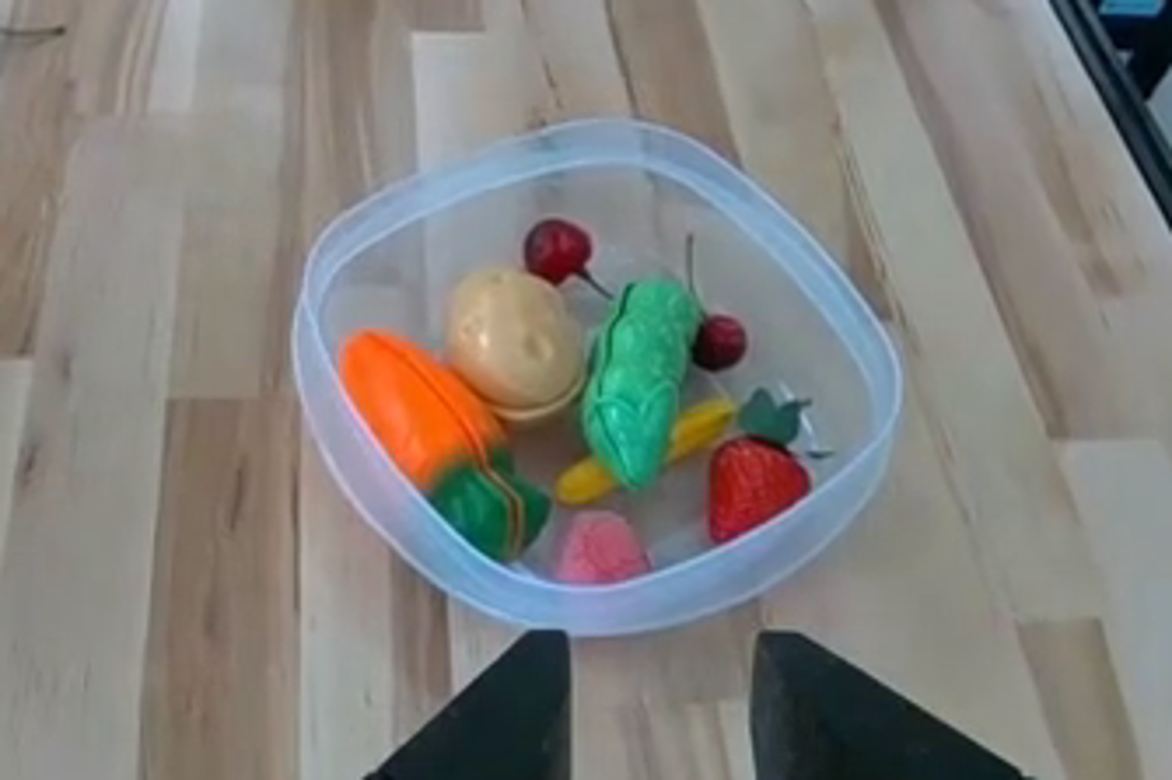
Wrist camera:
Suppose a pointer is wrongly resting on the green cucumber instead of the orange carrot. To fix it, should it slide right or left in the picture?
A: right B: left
B
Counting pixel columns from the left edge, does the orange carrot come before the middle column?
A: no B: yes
B
